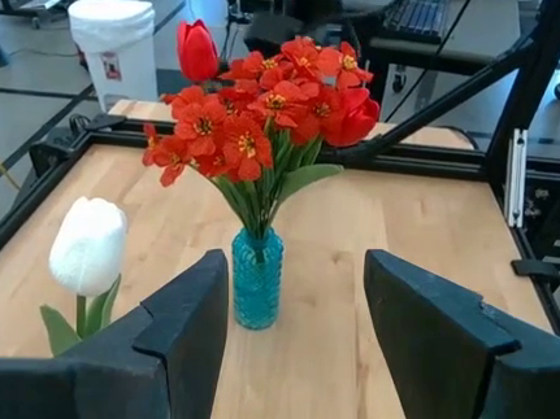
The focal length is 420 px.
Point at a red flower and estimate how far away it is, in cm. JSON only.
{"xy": [196, 47], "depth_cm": 32.3}
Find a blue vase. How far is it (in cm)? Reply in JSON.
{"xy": [257, 253], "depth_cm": 43.3}
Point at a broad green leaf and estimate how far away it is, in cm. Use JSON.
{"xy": [61, 335], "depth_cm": 19.2}
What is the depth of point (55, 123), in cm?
253.0
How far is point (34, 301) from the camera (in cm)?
51.9
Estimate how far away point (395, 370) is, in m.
0.089
